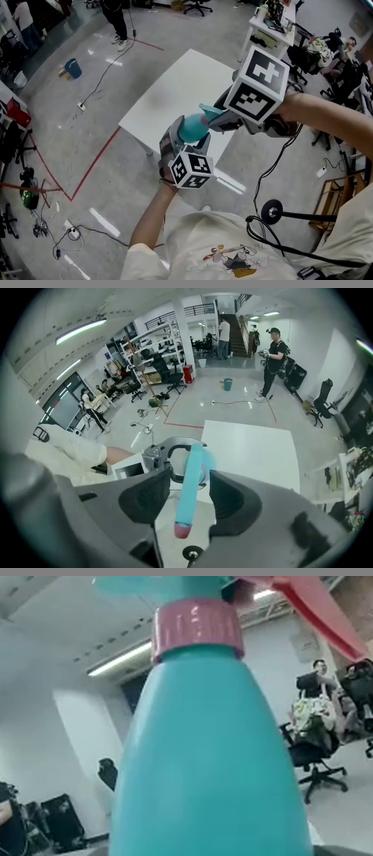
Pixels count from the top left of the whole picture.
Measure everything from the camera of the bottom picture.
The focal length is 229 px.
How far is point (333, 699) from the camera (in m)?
2.401
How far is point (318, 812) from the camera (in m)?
2.199
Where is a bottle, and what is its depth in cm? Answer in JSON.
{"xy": [211, 836], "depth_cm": 5.6}
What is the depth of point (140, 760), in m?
0.066
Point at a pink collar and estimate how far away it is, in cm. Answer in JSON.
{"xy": [198, 630], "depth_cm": 6.8}
